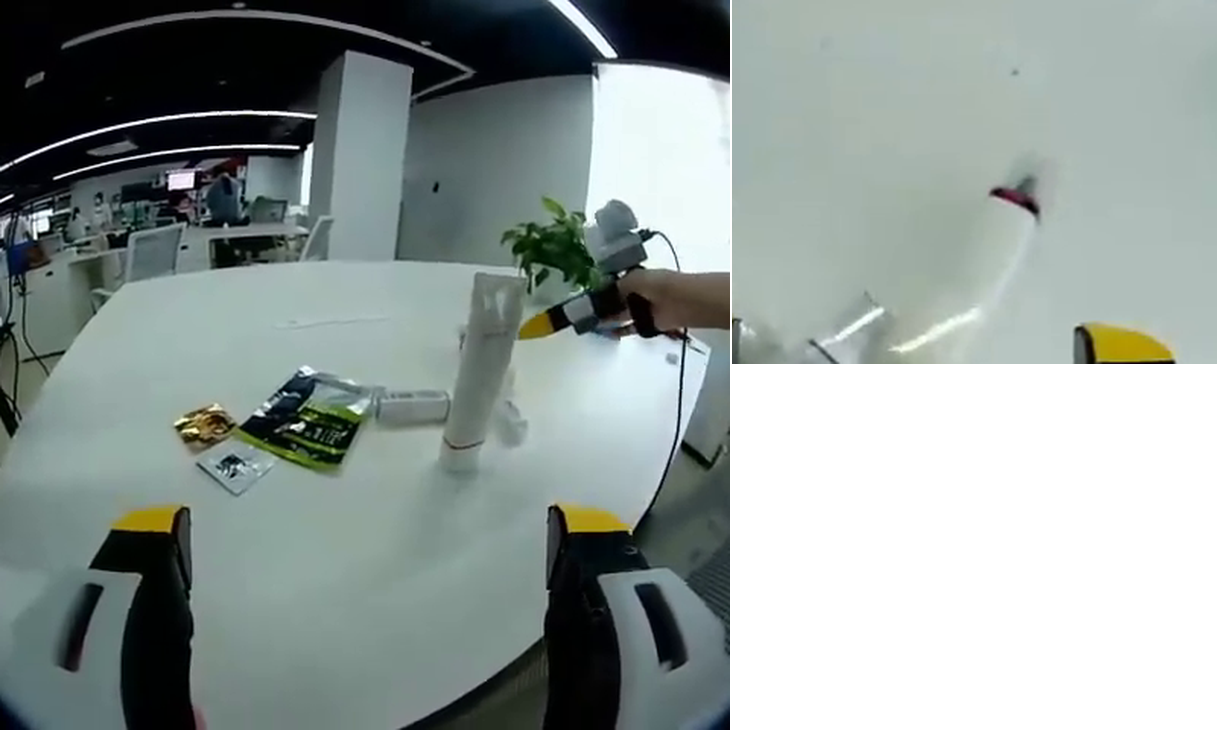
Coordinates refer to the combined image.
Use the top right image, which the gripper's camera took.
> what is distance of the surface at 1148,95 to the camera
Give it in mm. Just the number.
426
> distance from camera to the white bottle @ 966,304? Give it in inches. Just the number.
8.2
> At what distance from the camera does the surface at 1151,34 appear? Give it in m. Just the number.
0.553
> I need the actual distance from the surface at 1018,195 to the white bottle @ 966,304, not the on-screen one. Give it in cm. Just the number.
7.8
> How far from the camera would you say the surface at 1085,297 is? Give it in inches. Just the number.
9.8
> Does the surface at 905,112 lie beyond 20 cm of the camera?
yes
